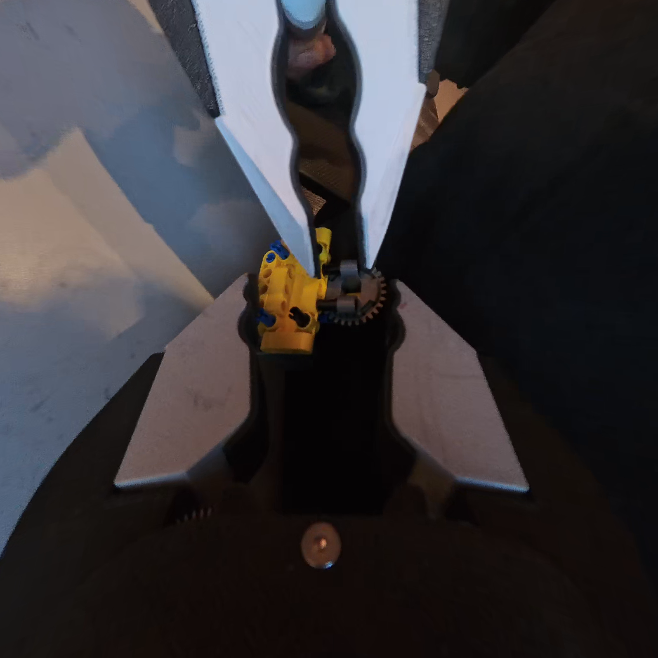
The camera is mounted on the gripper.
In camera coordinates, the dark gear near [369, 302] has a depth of 5 in.
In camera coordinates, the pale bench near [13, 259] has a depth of 4 in.
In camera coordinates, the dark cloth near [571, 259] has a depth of 4 in.
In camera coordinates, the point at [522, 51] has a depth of 6 in.
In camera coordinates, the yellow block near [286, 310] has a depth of 5 in.
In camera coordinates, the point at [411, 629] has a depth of 2 in.
